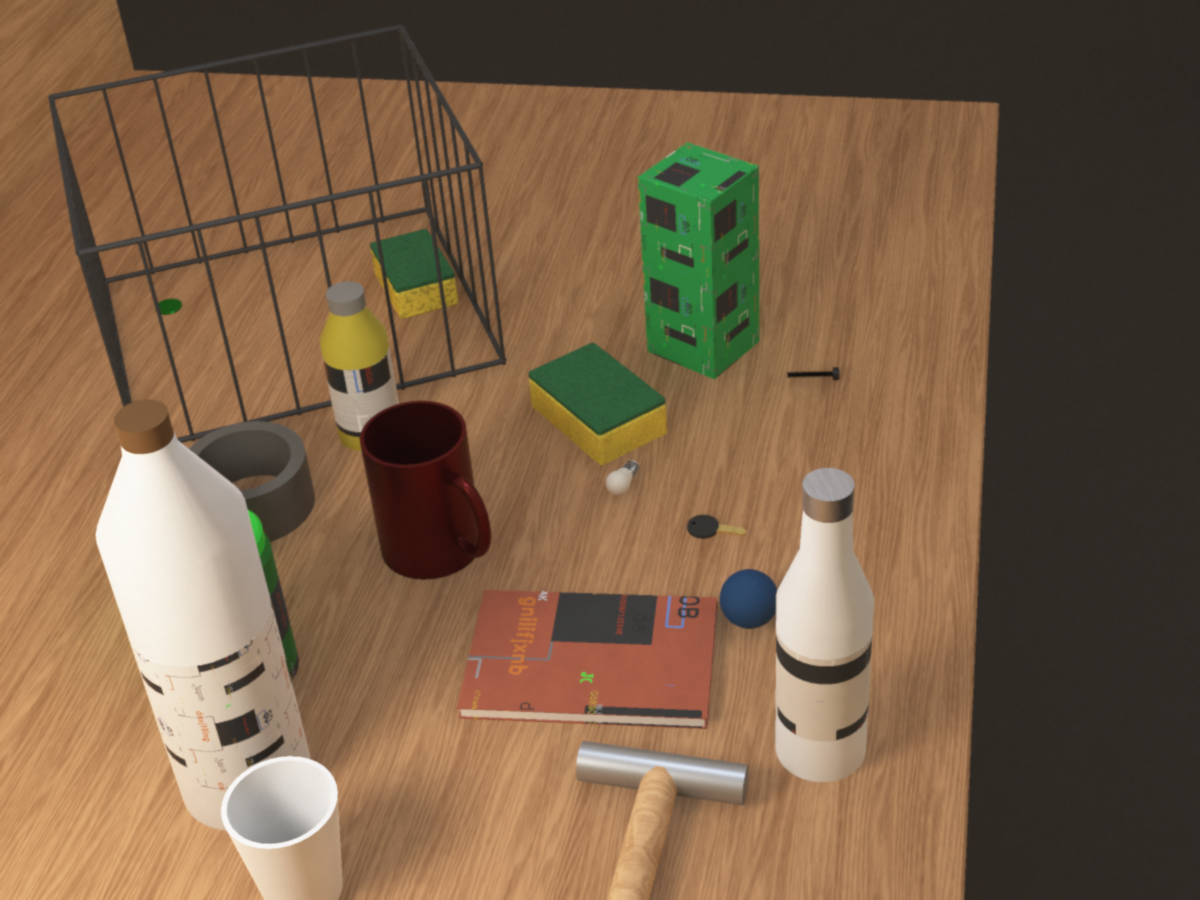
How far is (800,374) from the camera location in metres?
1.45

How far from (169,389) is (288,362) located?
143mm

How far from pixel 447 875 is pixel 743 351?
584 millimetres

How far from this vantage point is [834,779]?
1.12 m

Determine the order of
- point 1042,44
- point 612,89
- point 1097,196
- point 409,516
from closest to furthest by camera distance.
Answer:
point 409,516, point 612,89, point 1097,196, point 1042,44

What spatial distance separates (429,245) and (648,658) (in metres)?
0.56

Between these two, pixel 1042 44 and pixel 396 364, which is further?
pixel 1042 44

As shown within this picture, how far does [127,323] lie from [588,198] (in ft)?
1.53

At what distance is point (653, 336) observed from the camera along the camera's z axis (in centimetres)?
148.4

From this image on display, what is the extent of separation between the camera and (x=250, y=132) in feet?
6.12

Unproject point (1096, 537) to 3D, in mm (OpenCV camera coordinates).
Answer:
(701, 124, 2407)

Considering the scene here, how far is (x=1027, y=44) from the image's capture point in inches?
141.34

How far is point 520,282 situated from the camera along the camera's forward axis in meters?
1.60

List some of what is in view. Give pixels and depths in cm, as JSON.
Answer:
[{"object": "bolt", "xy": [816, 374], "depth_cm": 144.9}, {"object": "bottle", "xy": [196, 612], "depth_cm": 99.4}]

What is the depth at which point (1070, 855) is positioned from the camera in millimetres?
1991

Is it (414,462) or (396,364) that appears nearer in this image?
(414,462)

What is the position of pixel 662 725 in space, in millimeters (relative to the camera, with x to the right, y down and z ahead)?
(43, 188, 1162)

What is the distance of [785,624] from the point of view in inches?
41.16
